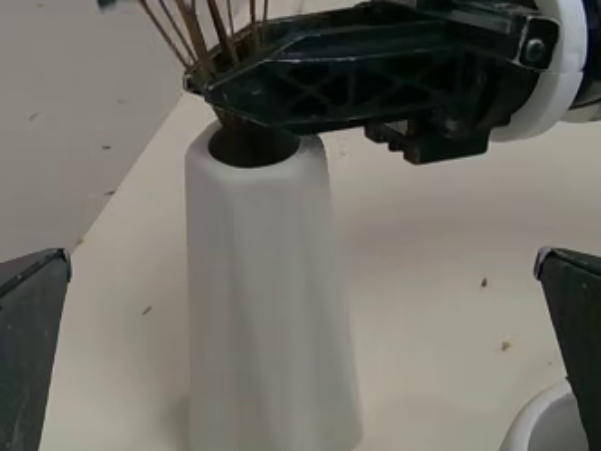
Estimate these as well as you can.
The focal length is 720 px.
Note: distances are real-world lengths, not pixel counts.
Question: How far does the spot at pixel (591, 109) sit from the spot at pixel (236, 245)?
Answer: The 3D distance between the spot at pixel (236, 245) and the spot at pixel (591, 109) comes to 139 mm.

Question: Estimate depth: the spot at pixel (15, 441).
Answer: The z-distance from the camera to the spot at pixel (15, 441) is 77 mm.

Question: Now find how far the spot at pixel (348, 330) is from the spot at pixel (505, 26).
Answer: Measured in 3D, the distance from the spot at pixel (505, 26) to the spot at pixel (348, 330) is 125 mm.

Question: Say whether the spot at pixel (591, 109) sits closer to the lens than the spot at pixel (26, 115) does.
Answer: Yes

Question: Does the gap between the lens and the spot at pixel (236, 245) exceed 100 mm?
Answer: Yes

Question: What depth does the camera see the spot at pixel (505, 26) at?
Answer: Judging by eye, the spot at pixel (505, 26) is 187 mm from the camera.

